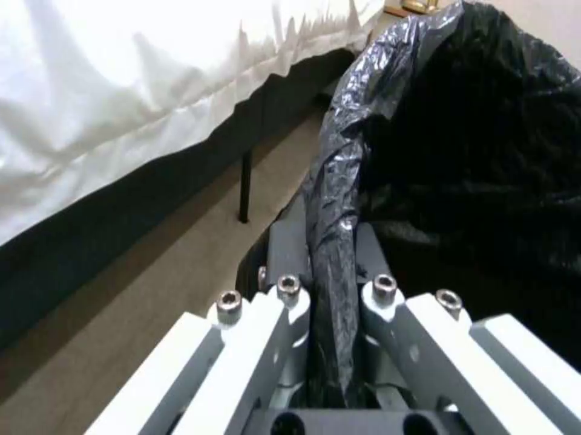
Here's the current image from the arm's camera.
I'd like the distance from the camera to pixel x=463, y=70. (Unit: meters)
I'd say 0.157 meters.
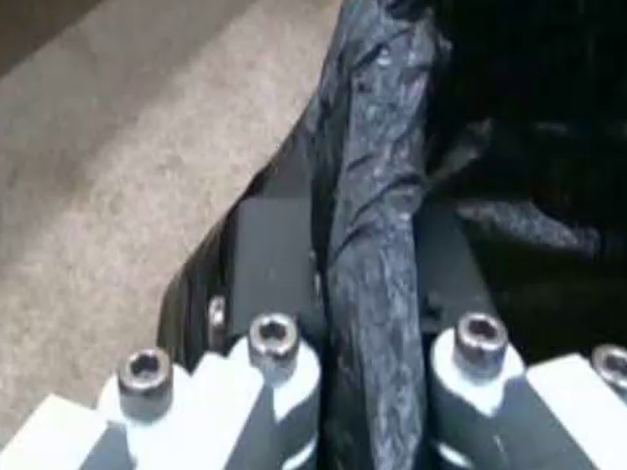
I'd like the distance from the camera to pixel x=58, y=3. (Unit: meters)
I'd say 0.817 meters.
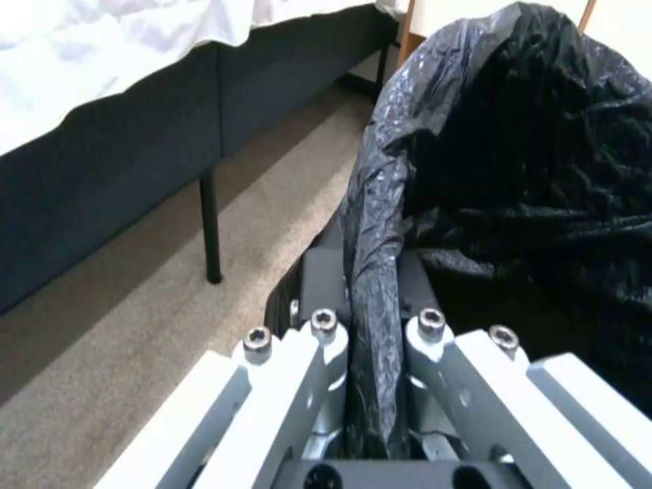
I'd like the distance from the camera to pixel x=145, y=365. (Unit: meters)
I'd say 0.487 meters.
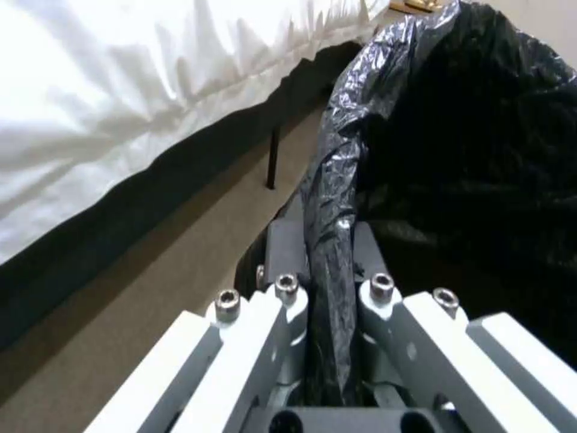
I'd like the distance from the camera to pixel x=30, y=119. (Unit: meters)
I'd say 0.213 meters.
